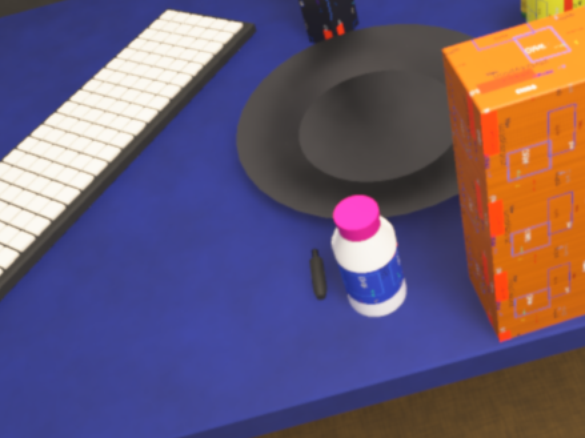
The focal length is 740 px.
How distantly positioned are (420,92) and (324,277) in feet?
0.735

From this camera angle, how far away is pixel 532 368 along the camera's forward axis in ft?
4.628

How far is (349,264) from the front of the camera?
1.652 feet

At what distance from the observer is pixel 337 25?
0.759 meters

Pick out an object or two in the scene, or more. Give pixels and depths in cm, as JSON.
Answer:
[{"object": "bottle", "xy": [368, 257], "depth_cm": 49.7}, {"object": "plug", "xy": [317, 276], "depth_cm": 56.8}, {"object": "keyboard", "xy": [53, 175], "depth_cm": 71.3}, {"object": "plate", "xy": [355, 123], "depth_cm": 68.2}]

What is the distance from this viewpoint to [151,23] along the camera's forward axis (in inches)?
34.06

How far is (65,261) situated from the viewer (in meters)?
0.658

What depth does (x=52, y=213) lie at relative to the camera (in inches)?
26.66

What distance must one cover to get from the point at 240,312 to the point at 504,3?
437mm

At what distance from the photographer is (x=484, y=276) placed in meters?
0.485

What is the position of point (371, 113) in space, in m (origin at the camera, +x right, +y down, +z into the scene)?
(0.073, -0.098, 0.685)

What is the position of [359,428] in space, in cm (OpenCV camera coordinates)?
(12.6, 38.8, 142.2)

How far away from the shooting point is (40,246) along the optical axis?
0.661m
